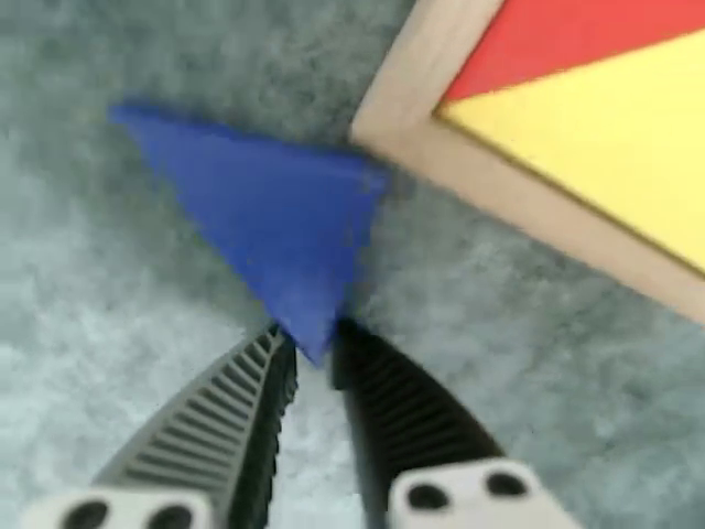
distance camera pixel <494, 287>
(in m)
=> roughly 0.122 meters
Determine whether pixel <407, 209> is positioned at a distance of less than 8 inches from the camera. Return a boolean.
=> true
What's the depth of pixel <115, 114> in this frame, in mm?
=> roughly 95 millimeters
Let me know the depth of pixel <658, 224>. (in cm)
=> roughly 11.4 centimeters
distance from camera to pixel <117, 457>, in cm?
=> roughly 8.2 centimeters
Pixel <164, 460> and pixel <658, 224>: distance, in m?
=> roughly 0.113 meters
